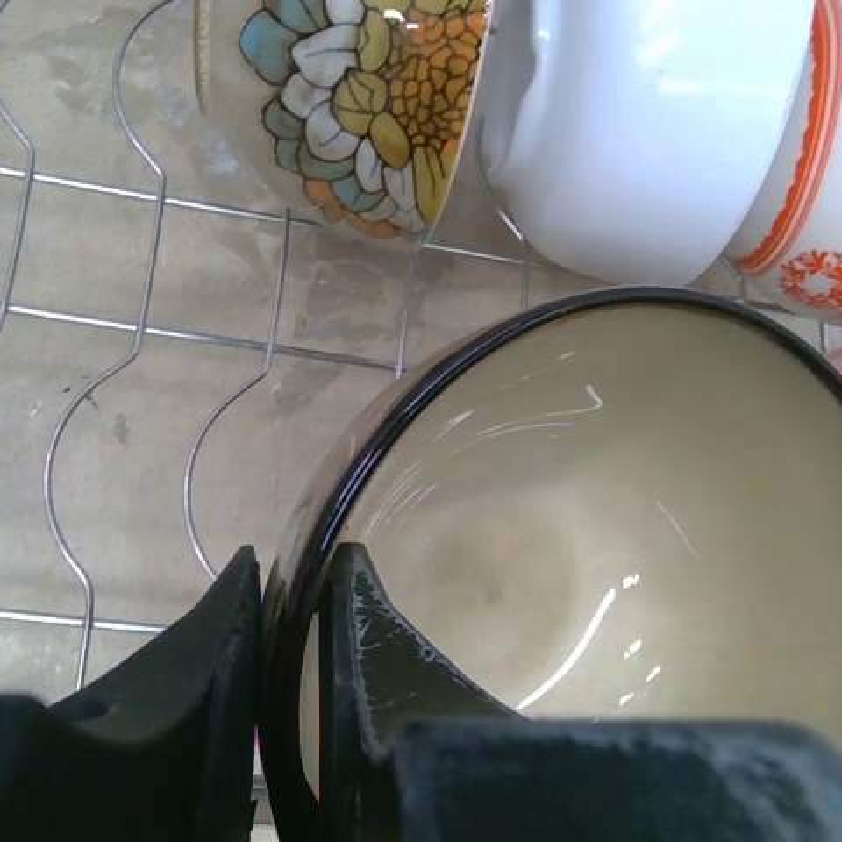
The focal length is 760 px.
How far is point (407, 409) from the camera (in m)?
0.117
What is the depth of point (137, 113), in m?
0.276
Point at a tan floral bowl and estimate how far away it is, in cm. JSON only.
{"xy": [334, 78], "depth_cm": 15.8}
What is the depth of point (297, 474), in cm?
26.0
